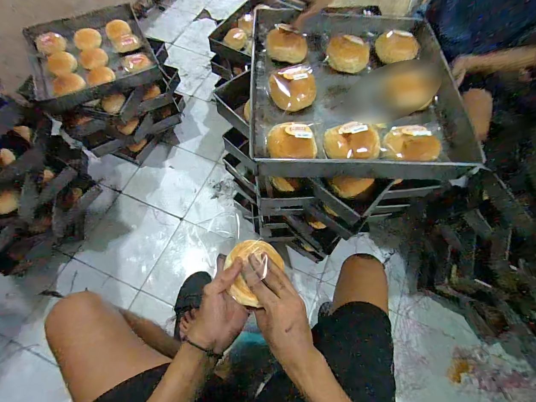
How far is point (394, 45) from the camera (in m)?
0.598
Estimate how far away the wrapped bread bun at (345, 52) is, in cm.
61.0
